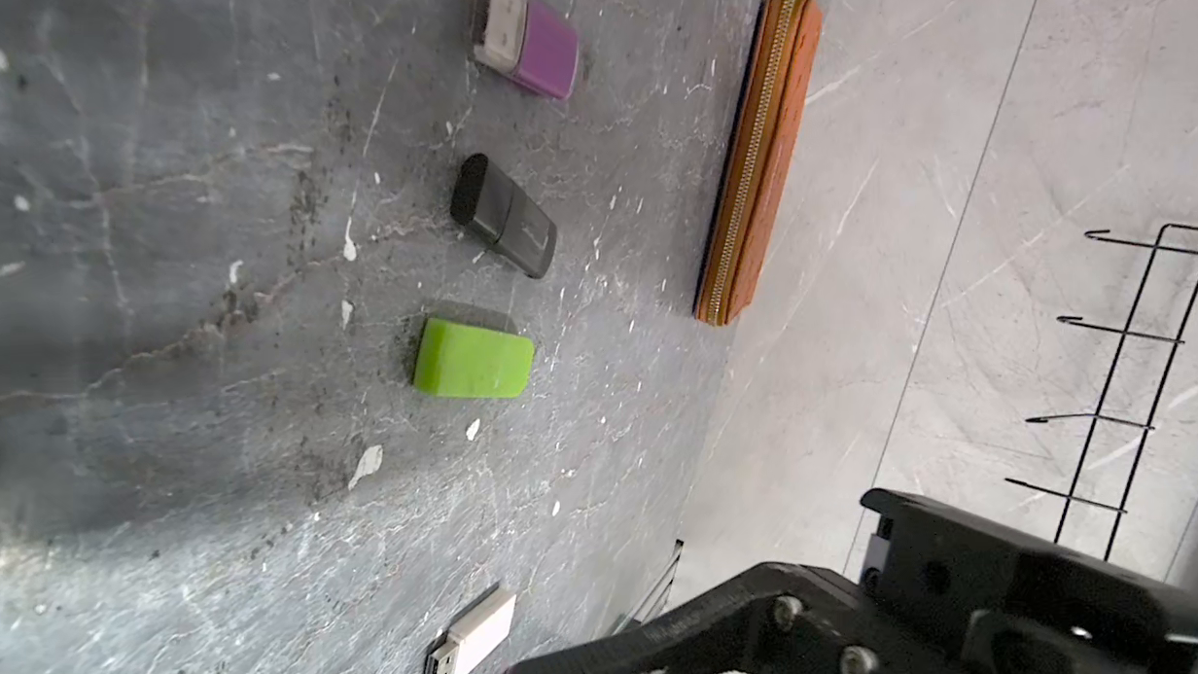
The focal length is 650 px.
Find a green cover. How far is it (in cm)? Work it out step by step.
Pixel: (473, 362)
Endpoints: (467, 397), (482, 328)
Size in pixels = √((482 − 467)² + (397 − 328)²) = 71 px
Physical size ≈ 1.8 cm
Distance from the camera = focal length × physical size / size in pixels = 650 × 1.8 / 71 = 16.5 cm
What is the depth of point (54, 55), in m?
0.078
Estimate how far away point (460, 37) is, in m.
0.145
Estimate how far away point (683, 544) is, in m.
0.819
